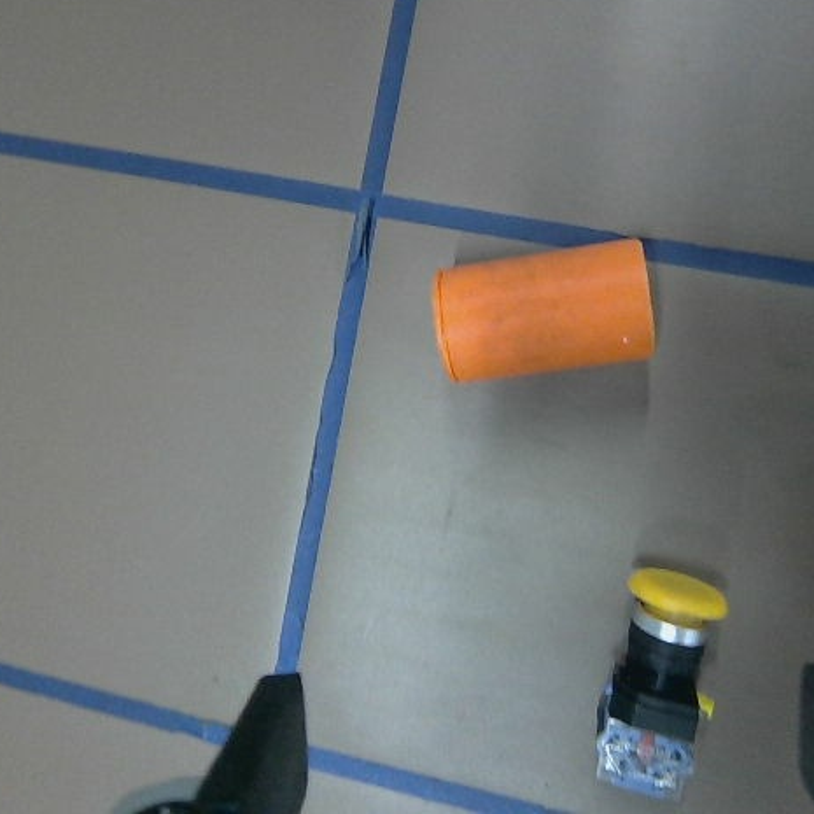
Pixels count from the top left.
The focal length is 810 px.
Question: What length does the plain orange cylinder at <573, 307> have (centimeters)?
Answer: 7.9 cm.

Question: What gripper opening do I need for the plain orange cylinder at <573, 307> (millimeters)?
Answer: 44 mm.

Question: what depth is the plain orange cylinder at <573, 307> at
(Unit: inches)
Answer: 11.6 in.

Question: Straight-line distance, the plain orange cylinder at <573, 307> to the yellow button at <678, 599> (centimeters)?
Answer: 11.6 cm.

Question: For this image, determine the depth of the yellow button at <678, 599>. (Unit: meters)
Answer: 0.303 m.

